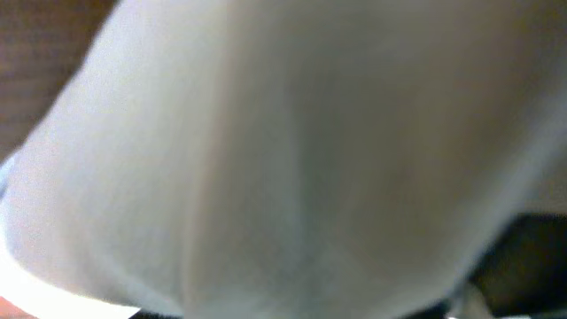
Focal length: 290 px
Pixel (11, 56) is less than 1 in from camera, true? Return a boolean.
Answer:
False
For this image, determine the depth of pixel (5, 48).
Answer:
2.2 in.
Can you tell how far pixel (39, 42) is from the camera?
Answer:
2.3 in.
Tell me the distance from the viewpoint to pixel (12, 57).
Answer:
2.3 in.
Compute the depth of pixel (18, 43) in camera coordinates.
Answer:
2.3 in.
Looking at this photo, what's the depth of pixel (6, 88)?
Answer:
2.4 in.
